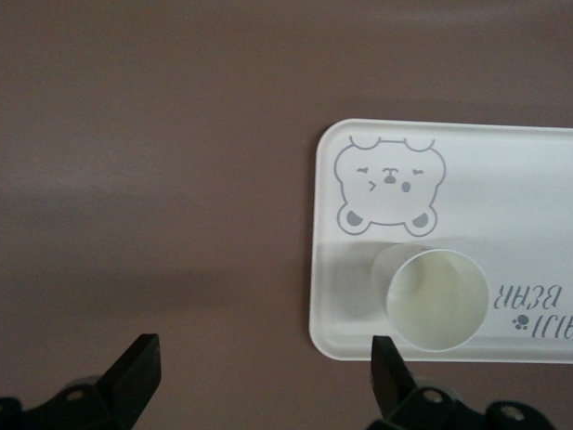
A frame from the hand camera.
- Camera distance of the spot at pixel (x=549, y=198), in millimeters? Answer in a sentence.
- In camera coordinates, the spot at pixel (x=549, y=198) has a depth of 336mm.
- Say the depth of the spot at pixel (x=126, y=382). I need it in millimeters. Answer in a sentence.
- The spot at pixel (x=126, y=382) sits 120mm from the camera.
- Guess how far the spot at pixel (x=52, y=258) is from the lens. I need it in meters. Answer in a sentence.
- Measured from the camera, the spot at pixel (x=52, y=258) is 0.330m away.
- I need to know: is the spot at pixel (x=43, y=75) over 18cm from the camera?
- yep
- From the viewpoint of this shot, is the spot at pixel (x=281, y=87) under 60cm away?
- yep
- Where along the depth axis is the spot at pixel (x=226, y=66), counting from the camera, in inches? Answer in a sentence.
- The spot at pixel (x=226, y=66) has a depth from the camera of 12.6in.
